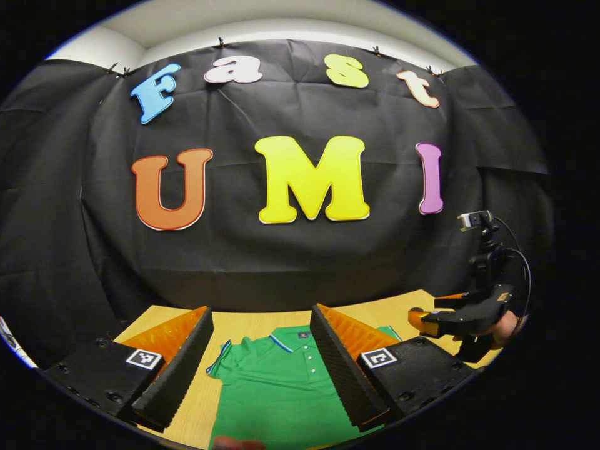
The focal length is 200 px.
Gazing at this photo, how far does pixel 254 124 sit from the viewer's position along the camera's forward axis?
1.742 feet

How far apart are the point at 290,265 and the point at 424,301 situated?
520 mm

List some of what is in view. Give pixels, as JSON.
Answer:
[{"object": "green polo shirt", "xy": [275, 390]}]

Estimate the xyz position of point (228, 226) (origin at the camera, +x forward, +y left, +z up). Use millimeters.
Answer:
(545, 204, -5)

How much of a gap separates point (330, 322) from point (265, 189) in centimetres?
48.3

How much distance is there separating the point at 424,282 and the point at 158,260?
992 mm

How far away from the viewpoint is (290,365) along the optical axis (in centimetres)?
34.5

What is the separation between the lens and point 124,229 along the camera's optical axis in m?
0.478

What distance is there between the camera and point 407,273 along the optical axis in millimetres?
641

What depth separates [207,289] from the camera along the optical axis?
21.91 inches

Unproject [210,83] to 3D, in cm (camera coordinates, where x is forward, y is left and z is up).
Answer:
(49.5, 28.6, 59.3)

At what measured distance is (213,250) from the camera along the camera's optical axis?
21.47 inches

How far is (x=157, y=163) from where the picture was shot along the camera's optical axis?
1.628ft

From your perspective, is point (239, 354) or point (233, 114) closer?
point (239, 354)

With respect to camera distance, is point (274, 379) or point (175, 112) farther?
point (175, 112)

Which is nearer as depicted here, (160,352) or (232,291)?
(160,352)

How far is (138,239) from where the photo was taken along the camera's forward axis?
0.503m

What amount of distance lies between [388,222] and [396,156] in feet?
0.836
